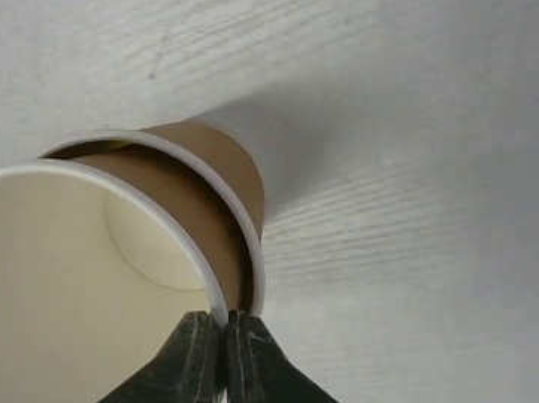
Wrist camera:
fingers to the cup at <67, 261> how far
3 inches
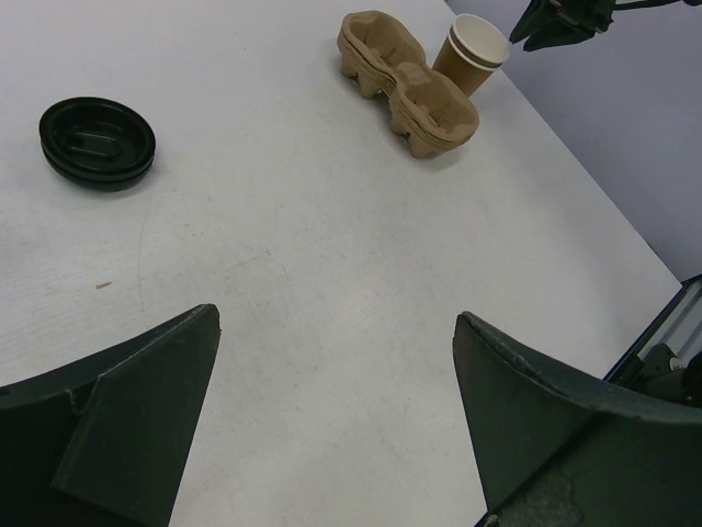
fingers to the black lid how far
14 inches
